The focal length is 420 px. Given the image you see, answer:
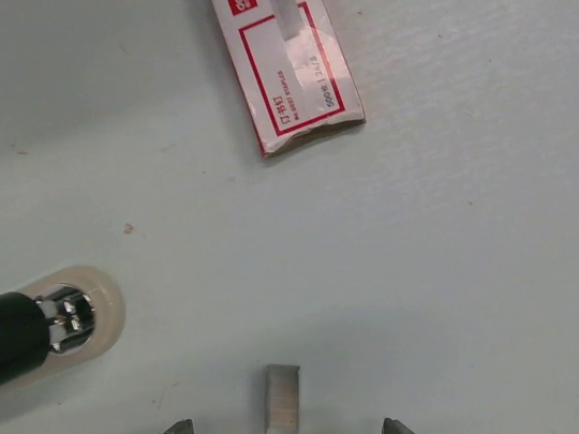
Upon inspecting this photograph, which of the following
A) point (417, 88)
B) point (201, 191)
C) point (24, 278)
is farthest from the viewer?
point (24, 278)

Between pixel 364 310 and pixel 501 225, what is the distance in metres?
0.064

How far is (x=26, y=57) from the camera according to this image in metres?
0.162

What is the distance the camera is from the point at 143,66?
15.7 centimetres

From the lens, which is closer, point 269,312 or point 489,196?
point 489,196

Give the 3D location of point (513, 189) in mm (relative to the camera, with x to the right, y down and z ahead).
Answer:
(83, -10, 154)

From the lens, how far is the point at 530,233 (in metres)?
0.158

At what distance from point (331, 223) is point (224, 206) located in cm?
4.4

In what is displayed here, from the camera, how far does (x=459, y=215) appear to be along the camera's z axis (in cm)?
15.9

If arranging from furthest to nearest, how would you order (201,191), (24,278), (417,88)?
(24,278) > (201,191) > (417,88)

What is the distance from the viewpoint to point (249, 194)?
0.550 ft

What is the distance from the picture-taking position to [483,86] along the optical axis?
0.144m

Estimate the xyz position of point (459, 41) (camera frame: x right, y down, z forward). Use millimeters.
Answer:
(58, -60, 141)

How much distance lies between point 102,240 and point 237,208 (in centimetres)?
6.4

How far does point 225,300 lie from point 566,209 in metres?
0.140

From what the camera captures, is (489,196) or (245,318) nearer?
(489,196)

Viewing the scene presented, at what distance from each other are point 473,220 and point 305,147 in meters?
0.070

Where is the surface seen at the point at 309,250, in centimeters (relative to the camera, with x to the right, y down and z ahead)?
(0.8, 1.4, 17.2)

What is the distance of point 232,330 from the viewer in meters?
0.189

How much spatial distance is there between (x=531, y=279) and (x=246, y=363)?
127 millimetres

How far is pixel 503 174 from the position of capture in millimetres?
152

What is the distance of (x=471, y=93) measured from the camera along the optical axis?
0.145m

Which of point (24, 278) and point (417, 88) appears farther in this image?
point (24, 278)
